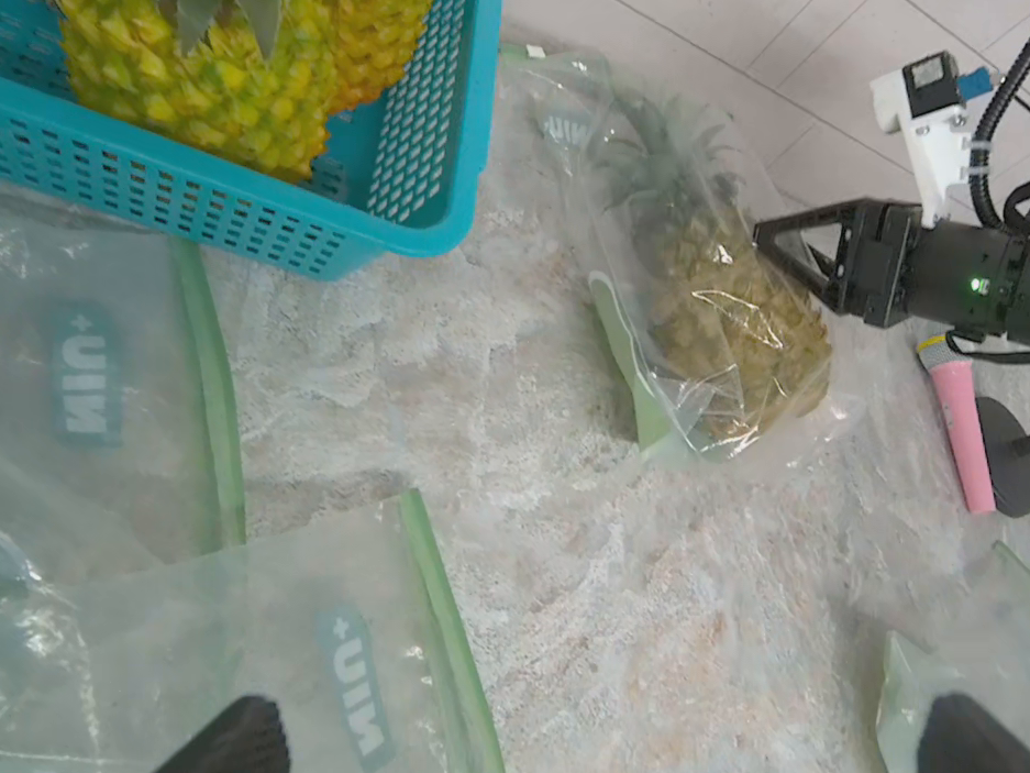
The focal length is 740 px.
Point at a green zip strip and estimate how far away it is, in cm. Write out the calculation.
Location: (209, 348)
Edges: (192, 244), (230, 546)
Span in pixels = sqrt((230 - 192)**2 + (546 - 244)**2) = 304 px
True span ~ 14.0 cm
Depth = focal length * true span / span in pixels = 740 * 14.0 / 304 = 34.1 cm
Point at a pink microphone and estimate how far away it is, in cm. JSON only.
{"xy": [956, 402], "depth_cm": 69.1}
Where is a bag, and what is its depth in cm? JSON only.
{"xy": [721, 339], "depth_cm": 44.6}
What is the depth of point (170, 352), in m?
0.344
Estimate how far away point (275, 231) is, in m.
0.344
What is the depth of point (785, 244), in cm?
48.3
